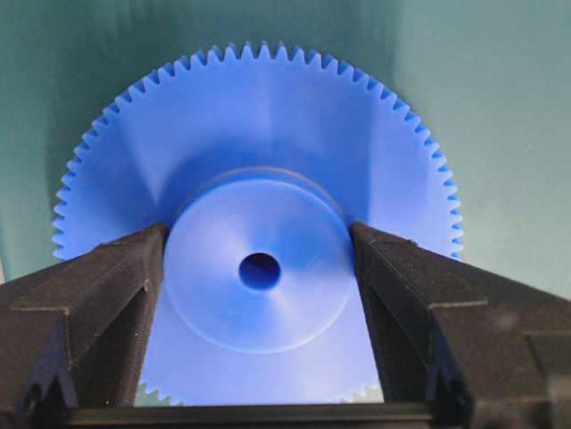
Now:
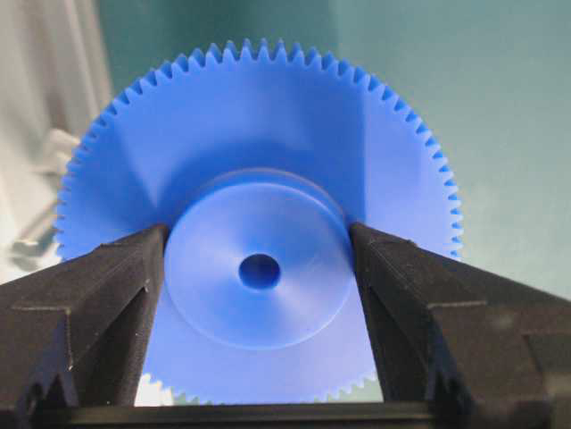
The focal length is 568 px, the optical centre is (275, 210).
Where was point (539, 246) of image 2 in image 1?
[562, 286]
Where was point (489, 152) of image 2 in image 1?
[508, 150]
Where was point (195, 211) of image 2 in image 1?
moved
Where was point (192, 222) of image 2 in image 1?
moved
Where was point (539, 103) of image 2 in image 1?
out of view
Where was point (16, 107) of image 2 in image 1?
out of view
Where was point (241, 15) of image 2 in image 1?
out of view
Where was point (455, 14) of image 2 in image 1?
out of view
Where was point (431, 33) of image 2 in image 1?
out of view
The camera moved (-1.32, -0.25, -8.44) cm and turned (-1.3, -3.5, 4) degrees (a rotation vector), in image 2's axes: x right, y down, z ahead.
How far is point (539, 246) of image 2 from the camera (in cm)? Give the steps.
Same point in image 1: (562, 286)
Lens distortion: small
Without the rotation = (562, 286) rotated by (1.3, 3.5, -4) degrees = (611, 253)
Shift in x = 611 - 539 = 72 px
Pixels from centre = 611 - 275 = 336 px
Depth = (focal length · move right - pixels from centre · move ahead) / shift = (568 · (-1.32) - 336 · (-8.44)) / 72 = (-749.76 - (-2835.84)) / 72 = 2086.08 / 72 = 29.0 cm
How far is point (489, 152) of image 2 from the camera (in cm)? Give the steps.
Same point in image 1: (508, 150)
Lens distortion: small
Without the rotation = (508, 150) rotated by (1.3, 3.5, -4) degrees = (545, 117)
Shift in x = 545 - 489 = 56 px
Pixels from centre = 545 - 275 = 270 px
Depth = (focal length · move right - pixels from centre · move ahead) / shift = (568 · (-1.32) - 270 · (-8.44)) / 56 = (-749.76 - (-2278.8)) / 56 = 1529.04 / 56 = 27.3 cm
